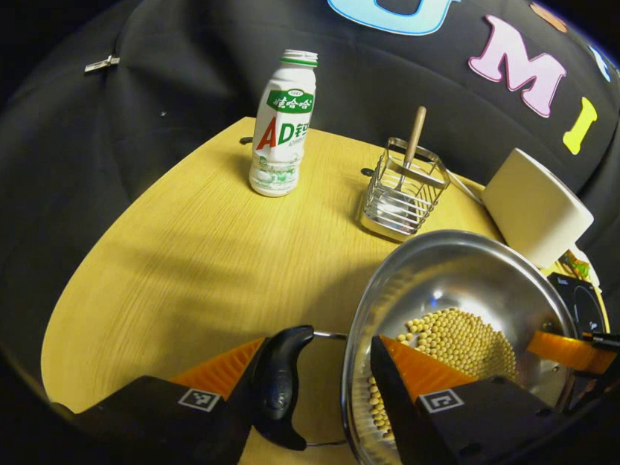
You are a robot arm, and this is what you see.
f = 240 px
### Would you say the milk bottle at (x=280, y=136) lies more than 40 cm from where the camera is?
no

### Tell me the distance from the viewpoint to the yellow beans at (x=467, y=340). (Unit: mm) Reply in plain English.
Along the camera's viewing axis, the yellow beans at (x=467, y=340) is 177 mm out.

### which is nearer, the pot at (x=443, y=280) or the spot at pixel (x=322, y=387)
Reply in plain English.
Depth-wise, of the pot at (x=443, y=280) and the spot at pixel (x=322, y=387), the nearer is the spot at pixel (x=322, y=387).

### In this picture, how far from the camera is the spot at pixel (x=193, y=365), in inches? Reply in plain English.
The camera sees the spot at pixel (x=193, y=365) at a depth of 5.0 in.

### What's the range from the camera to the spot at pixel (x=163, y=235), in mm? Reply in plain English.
The estimated depth of the spot at pixel (x=163, y=235) from the camera is 204 mm.

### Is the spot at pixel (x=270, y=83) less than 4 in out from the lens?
no

